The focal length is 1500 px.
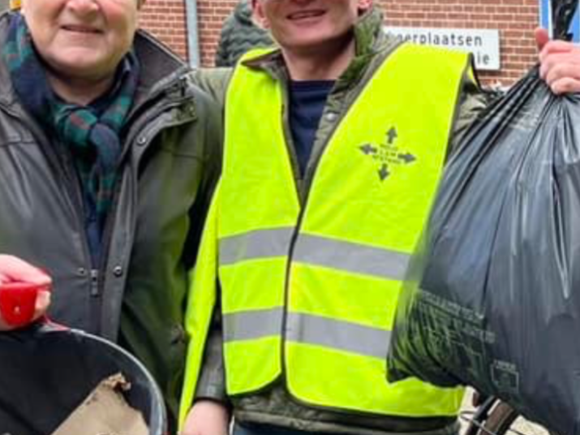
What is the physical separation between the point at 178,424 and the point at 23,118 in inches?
26.2

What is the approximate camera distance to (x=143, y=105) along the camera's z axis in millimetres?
2652

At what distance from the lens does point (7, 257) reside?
7.92 feet

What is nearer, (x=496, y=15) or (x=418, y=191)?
(x=418, y=191)

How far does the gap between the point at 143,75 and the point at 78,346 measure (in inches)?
20.9

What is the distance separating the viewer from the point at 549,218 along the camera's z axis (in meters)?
2.54

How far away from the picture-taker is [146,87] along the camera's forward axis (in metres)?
2.68

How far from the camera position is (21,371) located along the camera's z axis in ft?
8.19

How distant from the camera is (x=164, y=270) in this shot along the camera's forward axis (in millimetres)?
2698

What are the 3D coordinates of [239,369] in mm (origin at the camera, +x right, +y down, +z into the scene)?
(-95, 288, 2849)

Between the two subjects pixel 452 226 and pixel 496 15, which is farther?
pixel 496 15

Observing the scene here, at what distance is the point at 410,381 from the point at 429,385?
36 mm

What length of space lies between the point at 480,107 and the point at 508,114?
0.17 m

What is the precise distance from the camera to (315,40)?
2.79 metres

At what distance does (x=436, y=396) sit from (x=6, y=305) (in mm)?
887

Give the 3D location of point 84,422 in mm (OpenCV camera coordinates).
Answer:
(-338, 337, 2468)

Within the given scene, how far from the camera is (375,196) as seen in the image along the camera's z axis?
280 centimetres

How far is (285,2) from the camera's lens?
9.23 ft

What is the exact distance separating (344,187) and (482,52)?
342 inches

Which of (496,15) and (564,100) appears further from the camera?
(496,15)

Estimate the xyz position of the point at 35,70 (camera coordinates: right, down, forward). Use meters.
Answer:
(-0.44, -0.25, 2.58)
